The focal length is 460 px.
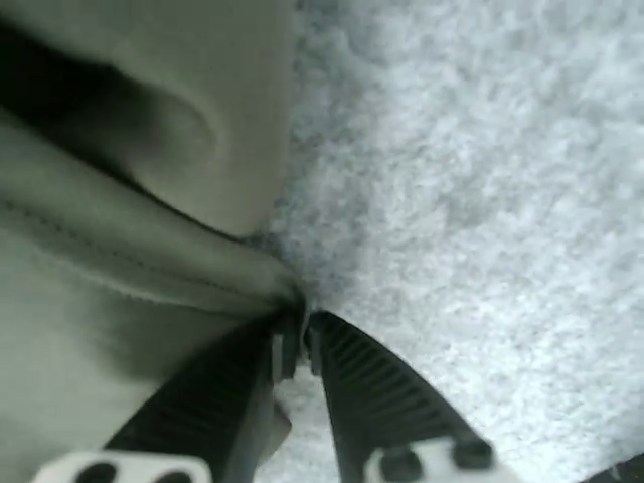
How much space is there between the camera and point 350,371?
3.96 inches

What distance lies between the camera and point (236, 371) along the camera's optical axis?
10.1 centimetres

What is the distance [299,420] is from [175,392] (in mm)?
81

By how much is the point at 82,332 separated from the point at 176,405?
39 millimetres

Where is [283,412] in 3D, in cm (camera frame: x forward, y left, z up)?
(15.9, 1.0, -6.0)

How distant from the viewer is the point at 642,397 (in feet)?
0.523

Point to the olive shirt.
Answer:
[121,251]

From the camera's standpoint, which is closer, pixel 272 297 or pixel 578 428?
pixel 272 297

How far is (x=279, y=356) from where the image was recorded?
113 mm

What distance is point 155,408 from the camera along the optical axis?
0.089 meters

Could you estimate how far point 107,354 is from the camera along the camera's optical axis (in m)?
0.118

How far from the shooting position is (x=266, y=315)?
0.121 m

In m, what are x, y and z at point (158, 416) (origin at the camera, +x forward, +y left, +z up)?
(0.087, 0.029, -0.034)

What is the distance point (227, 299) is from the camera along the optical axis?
0.115 metres

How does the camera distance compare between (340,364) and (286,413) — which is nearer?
(340,364)

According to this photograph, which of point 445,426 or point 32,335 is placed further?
point 32,335

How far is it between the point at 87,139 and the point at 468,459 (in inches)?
3.56
